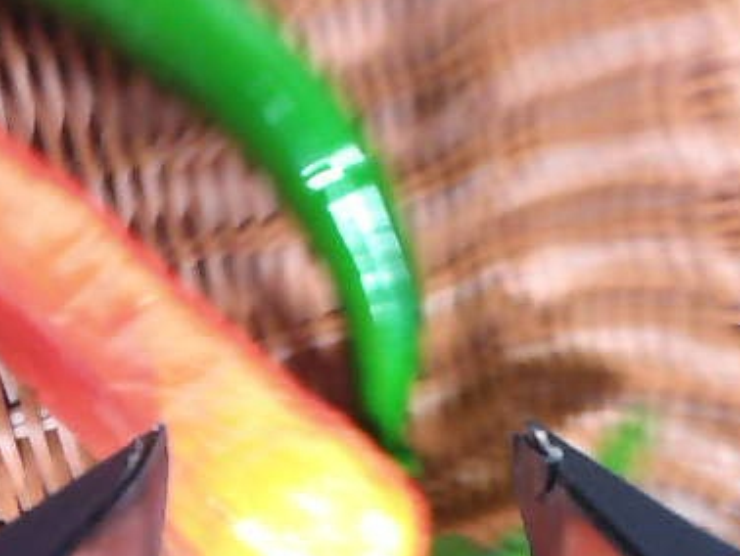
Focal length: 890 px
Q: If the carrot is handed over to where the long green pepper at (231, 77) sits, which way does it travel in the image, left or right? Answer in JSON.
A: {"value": "right"}
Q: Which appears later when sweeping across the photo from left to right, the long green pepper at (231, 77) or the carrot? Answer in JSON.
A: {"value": "the long green pepper"}
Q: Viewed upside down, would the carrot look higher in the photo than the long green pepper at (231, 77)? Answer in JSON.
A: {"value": "yes"}
